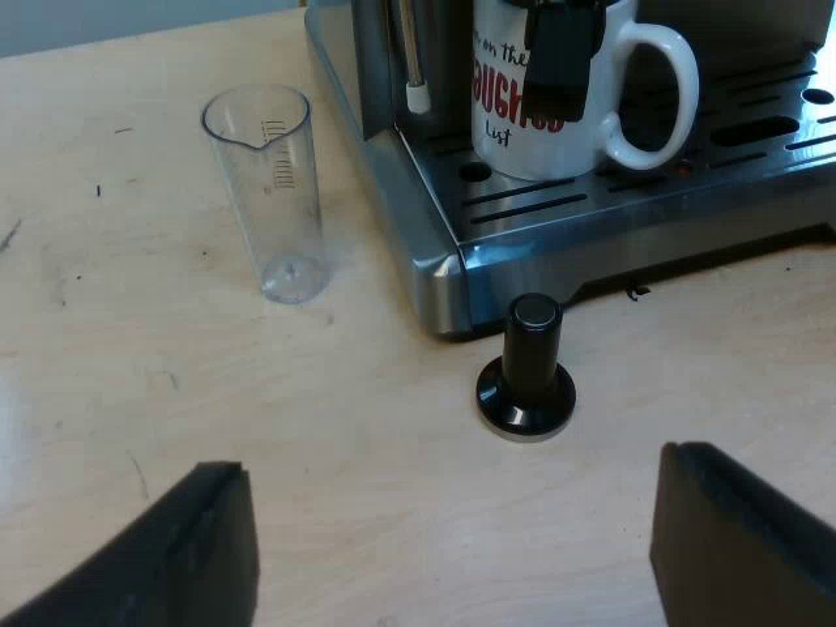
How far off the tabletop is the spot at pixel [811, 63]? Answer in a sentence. The spot at pixel [811, 63] is 2.2 inches above the tabletop.
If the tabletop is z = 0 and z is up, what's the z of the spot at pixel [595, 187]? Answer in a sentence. Relative to the tabletop, the height of the spot at pixel [595, 187] is 2.2 inches.
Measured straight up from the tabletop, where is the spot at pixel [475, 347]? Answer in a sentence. The spot at pixel [475, 347] is 0.0 inches above the tabletop.
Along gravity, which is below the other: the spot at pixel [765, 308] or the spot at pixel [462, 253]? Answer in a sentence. Of the spot at pixel [765, 308] and the spot at pixel [462, 253], the spot at pixel [765, 308] is lower.
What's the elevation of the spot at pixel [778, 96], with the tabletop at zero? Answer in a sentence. The spot at pixel [778, 96] is 2.2 inches above the tabletop.
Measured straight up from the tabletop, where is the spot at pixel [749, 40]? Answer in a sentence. Measured up from the tabletop, the spot at pixel [749, 40] is at 2.6 inches.
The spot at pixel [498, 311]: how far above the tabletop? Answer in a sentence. Measured up from the tabletop, the spot at pixel [498, 311] is at 0.8 inches.
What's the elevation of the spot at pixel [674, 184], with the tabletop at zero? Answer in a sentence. The spot at pixel [674, 184] is 2.2 inches above the tabletop.
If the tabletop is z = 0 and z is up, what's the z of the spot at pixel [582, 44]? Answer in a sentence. Measured up from the tabletop, the spot at pixel [582, 44] is at 7.6 inches.
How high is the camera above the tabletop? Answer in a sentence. The lens's height over the tabletop is 12.8 inches.
